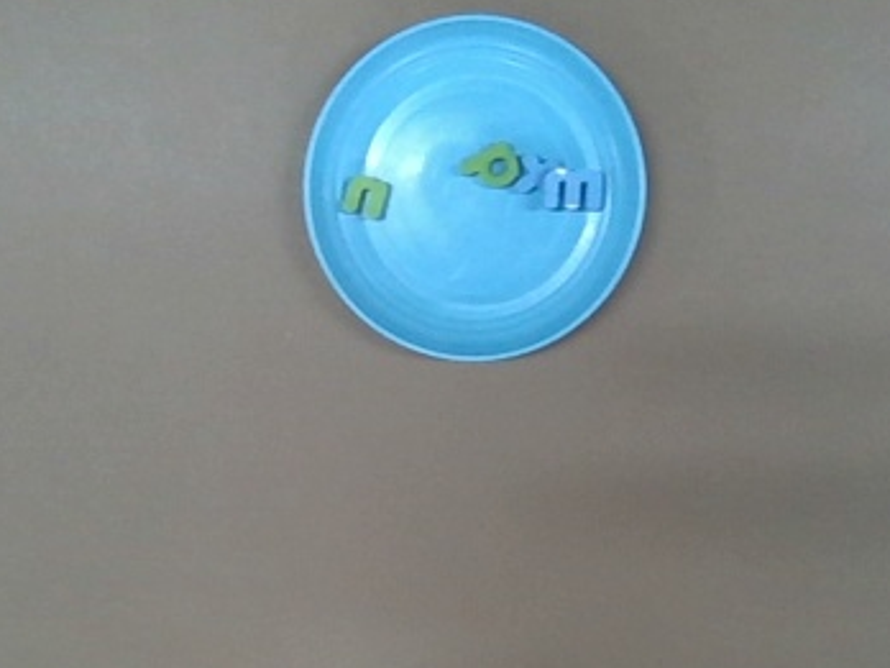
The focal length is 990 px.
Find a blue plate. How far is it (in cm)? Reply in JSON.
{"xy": [474, 193], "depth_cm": 60.2}
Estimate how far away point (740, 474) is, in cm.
63.0
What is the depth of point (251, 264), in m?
0.616
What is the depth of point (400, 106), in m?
0.593
